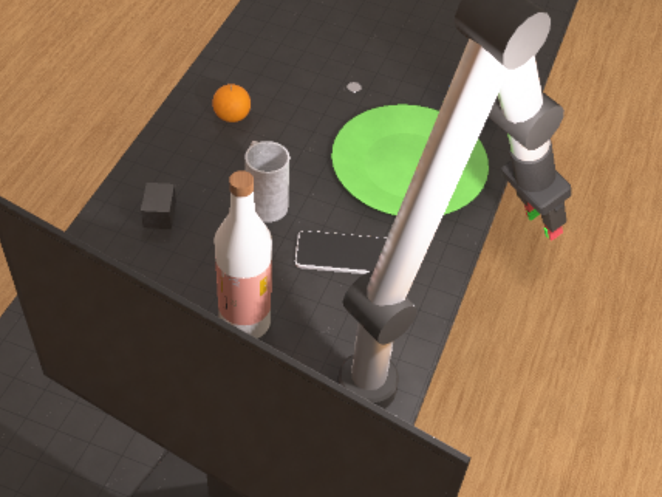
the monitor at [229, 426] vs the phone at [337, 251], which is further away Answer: the phone
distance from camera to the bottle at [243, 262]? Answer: 1.29 m
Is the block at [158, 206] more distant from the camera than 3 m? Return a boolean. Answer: false
